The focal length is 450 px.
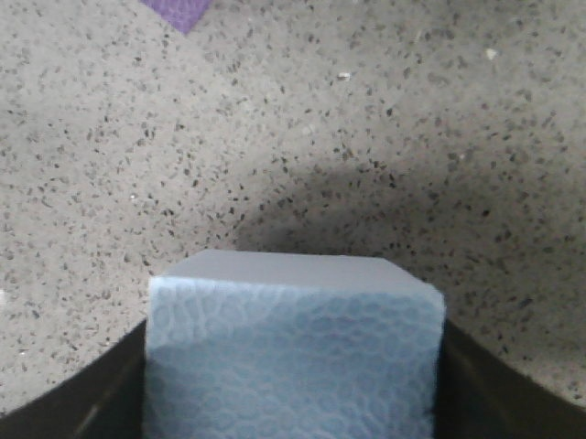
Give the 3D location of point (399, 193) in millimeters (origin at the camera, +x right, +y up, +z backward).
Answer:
(37, 5, -154)

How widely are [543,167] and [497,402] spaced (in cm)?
10.1

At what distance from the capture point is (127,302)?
17.2cm

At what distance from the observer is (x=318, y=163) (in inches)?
6.20

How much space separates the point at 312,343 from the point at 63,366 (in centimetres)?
13.1

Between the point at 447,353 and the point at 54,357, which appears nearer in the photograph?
the point at 447,353

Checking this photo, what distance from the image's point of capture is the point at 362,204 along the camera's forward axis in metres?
0.156

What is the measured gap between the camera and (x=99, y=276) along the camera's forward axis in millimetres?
173

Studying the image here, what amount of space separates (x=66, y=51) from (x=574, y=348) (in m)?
0.206

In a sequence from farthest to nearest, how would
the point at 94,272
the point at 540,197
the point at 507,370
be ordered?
1. the point at 94,272
2. the point at 540,197
3. the point at 507,370

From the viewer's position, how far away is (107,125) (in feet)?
0.555

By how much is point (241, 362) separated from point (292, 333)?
1.2 centimetres

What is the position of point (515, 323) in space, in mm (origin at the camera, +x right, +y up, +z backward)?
(75, -38, -150)

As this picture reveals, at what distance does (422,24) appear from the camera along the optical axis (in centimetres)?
15.0

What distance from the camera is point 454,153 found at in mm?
150

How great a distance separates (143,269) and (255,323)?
0.092 m

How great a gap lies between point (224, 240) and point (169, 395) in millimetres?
78

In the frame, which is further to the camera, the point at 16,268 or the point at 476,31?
the point at 16,268

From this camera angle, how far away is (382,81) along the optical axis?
0.501ft

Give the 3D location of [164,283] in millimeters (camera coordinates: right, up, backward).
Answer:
(-26, -15, -92)

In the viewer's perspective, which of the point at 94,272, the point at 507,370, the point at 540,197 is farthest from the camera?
the point at 94,272

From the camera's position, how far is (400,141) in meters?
0.153

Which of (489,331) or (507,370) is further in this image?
(489,331)
